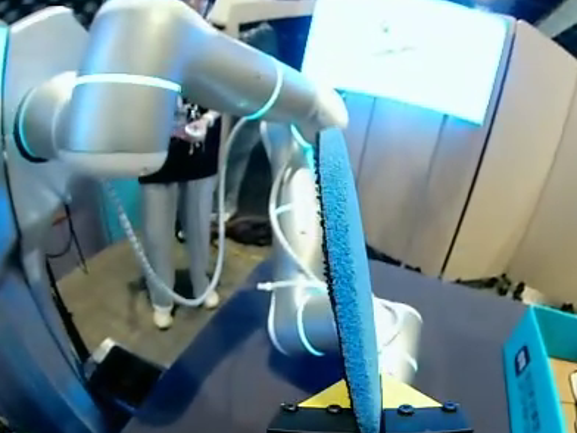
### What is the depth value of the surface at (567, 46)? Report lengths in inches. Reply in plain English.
In this image, the depth of the surface at (567, 46) is roughly 96.4 inches.

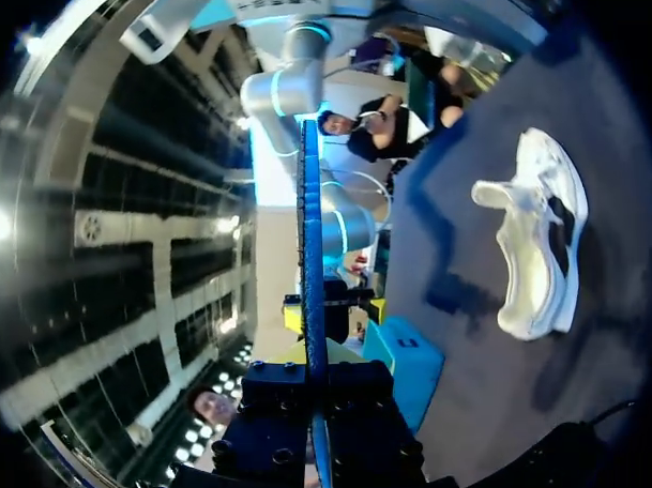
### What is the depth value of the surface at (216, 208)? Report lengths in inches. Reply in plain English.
In this image, the depth of the surface at (216, 208) is roughly 192.9 inches.

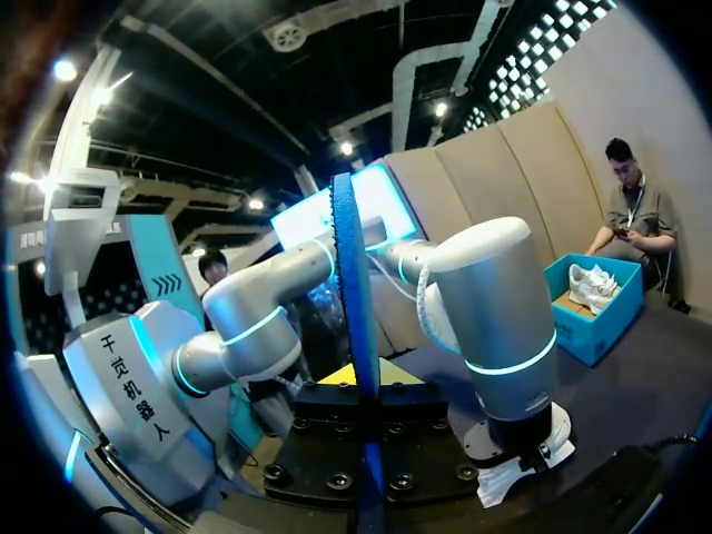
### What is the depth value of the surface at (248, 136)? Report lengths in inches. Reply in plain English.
In this image, the depth of the surface at (248, 136) is roughly 127.4 inches.

